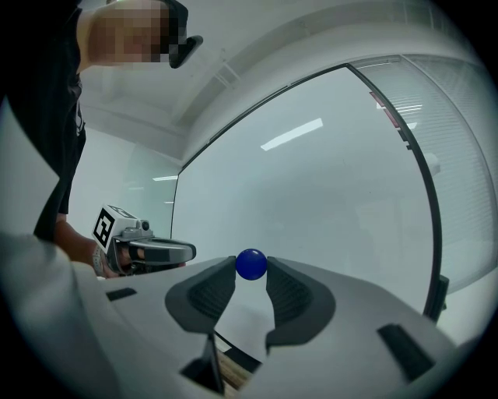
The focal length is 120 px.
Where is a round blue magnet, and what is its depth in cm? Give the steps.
Location: (250, 264)
Endpoints: (251, 248), (251, 280)
Apparent span = 280 − 248 = 32 px
Real span ≈ 2.5 cm
Distance = focal length × real span / apparent span = 120 × 2.5 / 32 = 9.4 cm
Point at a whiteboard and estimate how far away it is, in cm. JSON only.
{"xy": [311, 179], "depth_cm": 22.7}
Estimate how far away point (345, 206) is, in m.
0.18
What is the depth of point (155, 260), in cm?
12.9
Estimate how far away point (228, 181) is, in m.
0.41
